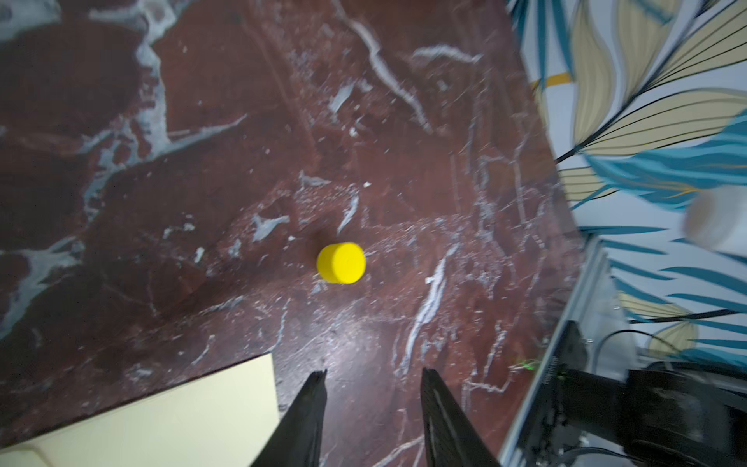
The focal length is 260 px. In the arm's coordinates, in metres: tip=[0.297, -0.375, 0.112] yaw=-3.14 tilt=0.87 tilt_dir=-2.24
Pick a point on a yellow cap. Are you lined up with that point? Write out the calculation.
Yellow cap: at (341, 260)
Going straight down, the gripper lands at: (289, 338)
Error right in the picture ≈ 0.022 m
Error up in the picture ≈ 0.046 m
Picture right, in the arm's axes = (cos(yaw), sin(yaw)) = (cos(-3.14), sin(-3.14)) = (-1.000, -0.002)
Picture up, in the arm's axes = (-sin(yaw), cos(yaw)) = (0.002, -1.000)
Move = error right × picture right + error up × picture up = 0.022 × (-1.000, -0.002) + 0.046 × (0.002, -1.000) = (-0.022, -0.046) m
New position = tip + move = (0.297, -0.375) + (-0.022, -0.046) = (0.275, -0.421) m
Length of the move = √((-0.022)² + (-0.046)²) = 0.051 m
Lined up (within 0.02 m)? 0.051 ≥ 0.02, so no
